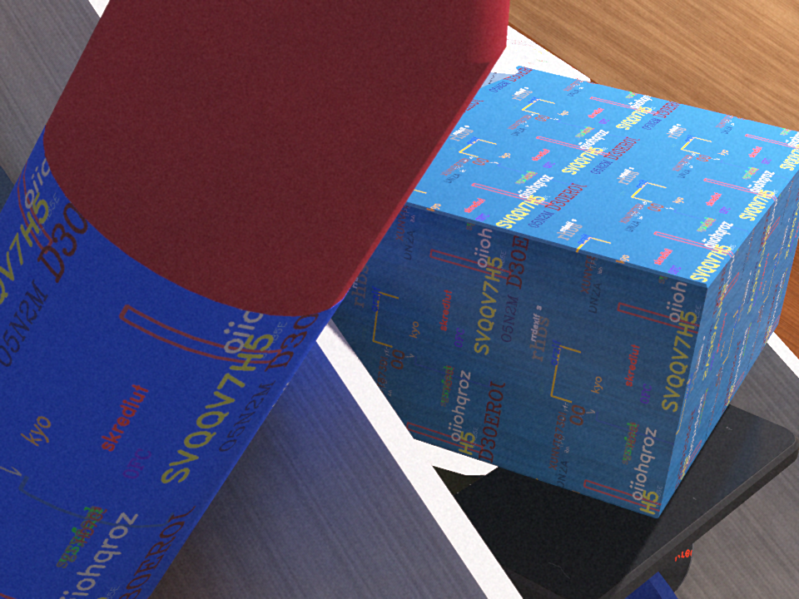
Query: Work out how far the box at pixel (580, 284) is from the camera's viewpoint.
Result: Along the camera's viewing axis, the box at pixel (580, 284) is 469 millimeters out.
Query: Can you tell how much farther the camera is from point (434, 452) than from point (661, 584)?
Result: The distance from the camera to point (434, 452) exceeds that to point (661, 584) by 100 millimeters.
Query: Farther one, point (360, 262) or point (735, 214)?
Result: Of point (360, 262) and point (735, 214), the one with the larger depth is point (735, 214).
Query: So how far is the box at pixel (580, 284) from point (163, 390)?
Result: A straight line from the box at pixel (580, 284) to point (163, 390) would be 132 millimeters long.
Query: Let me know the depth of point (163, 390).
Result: Point (163, 390) is at a depth of 401 millimeters.
